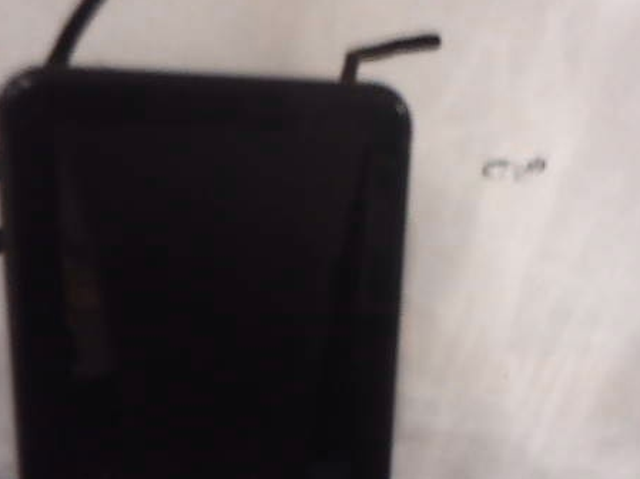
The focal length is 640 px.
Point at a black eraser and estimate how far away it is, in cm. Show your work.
Location: (204, 330)
Opposite edges: (10, 332), (396, 332)
Apparent size = 396 − 10 = 386 px
True size ≈ 6.0 cm
Depth = focal length × true size ÷ apparent size = 640 × 6.0 ÷ 386 = 9.9 cm
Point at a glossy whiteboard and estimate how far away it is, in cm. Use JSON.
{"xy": [566, 341], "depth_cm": 12.2}
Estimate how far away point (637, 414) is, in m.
0.131
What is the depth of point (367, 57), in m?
0.100
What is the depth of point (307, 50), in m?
0.098
